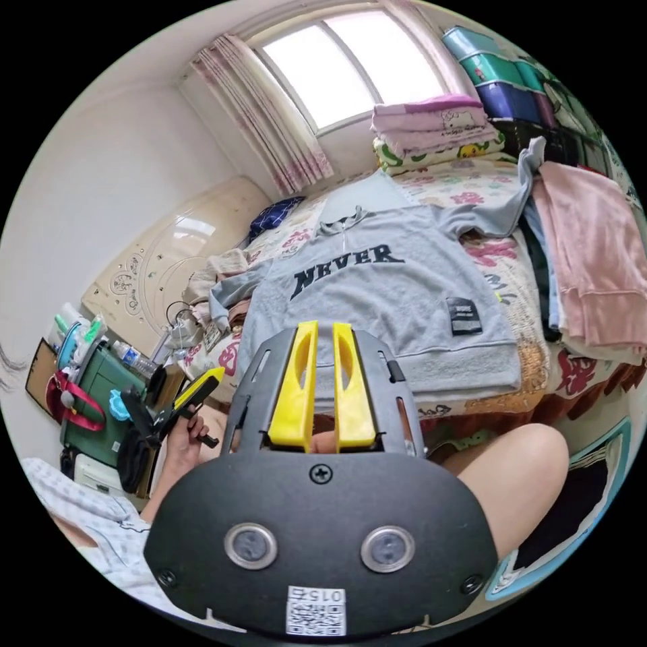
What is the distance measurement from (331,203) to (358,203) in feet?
1.276

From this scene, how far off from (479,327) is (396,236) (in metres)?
0.452

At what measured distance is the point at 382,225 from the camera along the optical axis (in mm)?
690

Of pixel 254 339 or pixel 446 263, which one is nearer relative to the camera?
pixel 446 263

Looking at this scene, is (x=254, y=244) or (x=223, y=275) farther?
(x=254, y=244)

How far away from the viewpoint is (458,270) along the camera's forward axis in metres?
0.397

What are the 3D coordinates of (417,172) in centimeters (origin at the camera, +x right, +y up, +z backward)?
(73.1, 121.8, -105.7)

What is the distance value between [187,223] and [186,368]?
1434mm

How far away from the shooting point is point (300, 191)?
6.725ft

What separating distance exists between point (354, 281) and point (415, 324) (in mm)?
252

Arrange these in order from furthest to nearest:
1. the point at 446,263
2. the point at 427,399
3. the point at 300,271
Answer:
the point at 300,271 > the point at 446,263 > the point at 427,399

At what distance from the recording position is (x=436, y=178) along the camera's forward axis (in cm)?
85.6

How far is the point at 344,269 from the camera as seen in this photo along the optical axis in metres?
0.616

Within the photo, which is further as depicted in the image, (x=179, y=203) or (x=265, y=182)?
(x=265, y=182)

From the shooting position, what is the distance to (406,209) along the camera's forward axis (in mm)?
694

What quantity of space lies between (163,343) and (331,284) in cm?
127.0

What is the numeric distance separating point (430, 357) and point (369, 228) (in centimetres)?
63.7

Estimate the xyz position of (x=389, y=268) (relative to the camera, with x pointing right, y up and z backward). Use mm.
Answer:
(193, 178, -518)

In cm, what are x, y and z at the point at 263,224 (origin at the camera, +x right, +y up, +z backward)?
(-60.7, 106.3, -168.7)

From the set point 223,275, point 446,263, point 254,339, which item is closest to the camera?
point 446,263

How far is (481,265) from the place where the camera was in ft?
1.334

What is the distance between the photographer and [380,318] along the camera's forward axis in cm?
42.5

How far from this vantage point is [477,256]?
427mm
